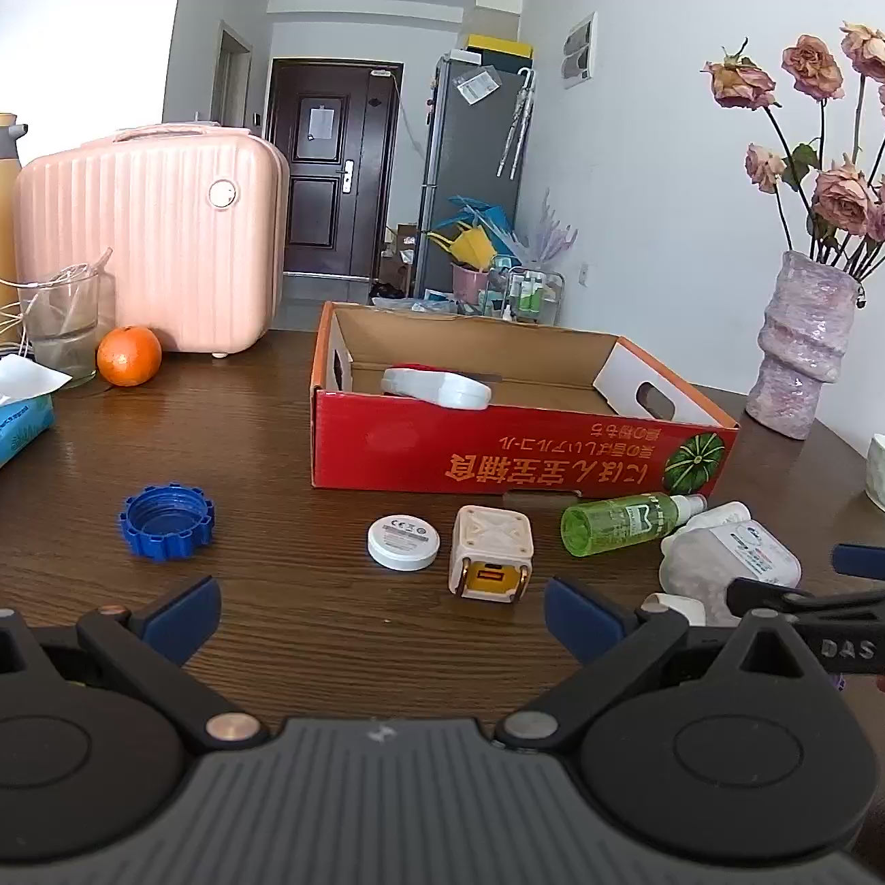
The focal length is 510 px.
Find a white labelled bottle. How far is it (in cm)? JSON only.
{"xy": [728, 555], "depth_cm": 23.7}
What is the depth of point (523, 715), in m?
0.06
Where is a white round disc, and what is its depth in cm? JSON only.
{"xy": [404, 542], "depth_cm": 28.3}
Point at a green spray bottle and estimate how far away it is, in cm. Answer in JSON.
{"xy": [632, 521], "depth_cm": 29.0}
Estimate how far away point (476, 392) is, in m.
0.24
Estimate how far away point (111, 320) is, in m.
0.47
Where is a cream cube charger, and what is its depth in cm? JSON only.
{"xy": [493, 555], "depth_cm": 24.5}
